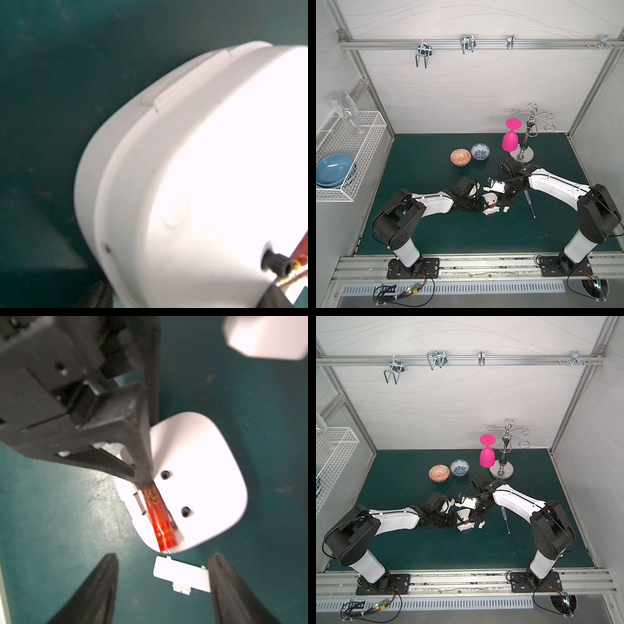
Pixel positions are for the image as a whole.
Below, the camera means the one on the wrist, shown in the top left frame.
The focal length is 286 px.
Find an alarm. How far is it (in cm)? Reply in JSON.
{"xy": [203, 156], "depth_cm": 6.8}
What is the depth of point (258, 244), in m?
0.08
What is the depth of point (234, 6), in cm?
11.0
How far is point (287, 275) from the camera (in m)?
0.09
